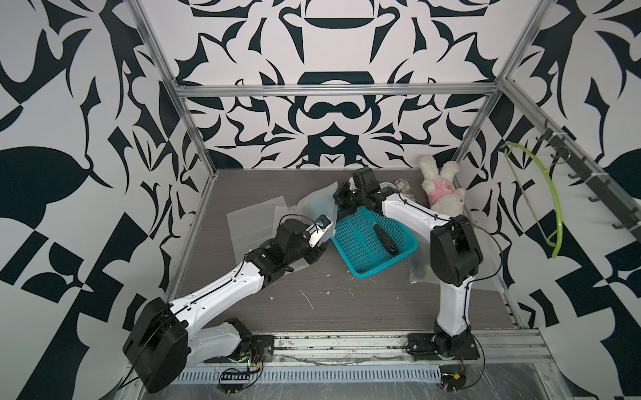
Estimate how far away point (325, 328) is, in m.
0.794
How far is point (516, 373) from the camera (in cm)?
71.6
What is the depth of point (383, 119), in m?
1.059
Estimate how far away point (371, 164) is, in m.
1.250
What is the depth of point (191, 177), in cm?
108.4
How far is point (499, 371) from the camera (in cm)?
72.0
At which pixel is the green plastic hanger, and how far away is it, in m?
(556, 239), 0.679 m
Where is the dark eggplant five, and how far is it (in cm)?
(390, 244), 93.1 cm
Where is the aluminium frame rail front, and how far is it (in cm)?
(526, 350), 76.4 cm
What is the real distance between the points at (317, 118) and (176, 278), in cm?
82.5
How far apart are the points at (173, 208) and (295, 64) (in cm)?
69.5
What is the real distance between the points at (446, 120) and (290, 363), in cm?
107.2
